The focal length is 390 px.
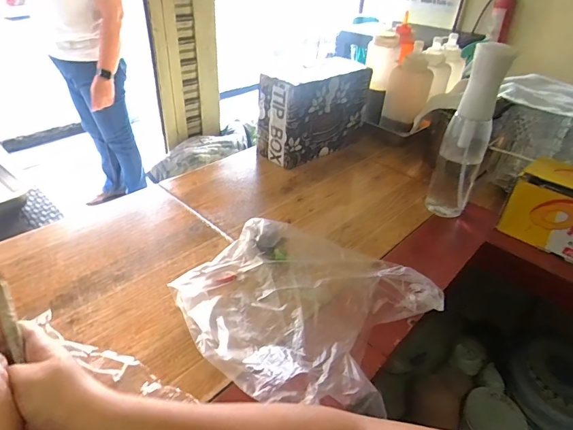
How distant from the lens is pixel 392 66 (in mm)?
894

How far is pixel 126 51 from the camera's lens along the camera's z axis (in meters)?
1.819

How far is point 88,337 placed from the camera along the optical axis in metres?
0.436

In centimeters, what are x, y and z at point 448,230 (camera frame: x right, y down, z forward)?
(29.2, 2.9, 69.4)

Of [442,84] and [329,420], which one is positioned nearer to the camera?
[329,420]

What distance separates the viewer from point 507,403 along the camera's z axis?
101.7 cm

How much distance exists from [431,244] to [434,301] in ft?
0.902

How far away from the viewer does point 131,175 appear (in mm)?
2096

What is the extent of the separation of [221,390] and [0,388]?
189mm

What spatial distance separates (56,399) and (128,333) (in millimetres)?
160

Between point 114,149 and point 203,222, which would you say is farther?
point 114,149

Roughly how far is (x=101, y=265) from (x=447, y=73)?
90.5 cm

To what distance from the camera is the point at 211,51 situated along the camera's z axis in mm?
1609

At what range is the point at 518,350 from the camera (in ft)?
3.430

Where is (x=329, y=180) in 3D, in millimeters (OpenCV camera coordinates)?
(90, -72, 802)

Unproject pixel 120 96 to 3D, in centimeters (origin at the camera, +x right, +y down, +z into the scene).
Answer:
(-80.9, -58.0, 188.1)

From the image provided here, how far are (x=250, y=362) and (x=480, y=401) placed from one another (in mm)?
850

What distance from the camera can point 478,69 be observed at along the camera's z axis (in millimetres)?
565

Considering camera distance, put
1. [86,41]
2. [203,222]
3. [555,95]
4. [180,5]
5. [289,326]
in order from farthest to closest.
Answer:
[86,41], [180,5], [555,95], [203,222], [289,326]

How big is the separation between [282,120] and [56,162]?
198.2 cm

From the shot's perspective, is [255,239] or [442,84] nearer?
[255,239]

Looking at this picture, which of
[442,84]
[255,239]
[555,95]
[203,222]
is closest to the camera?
[255,239]

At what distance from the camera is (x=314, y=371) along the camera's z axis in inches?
15.53
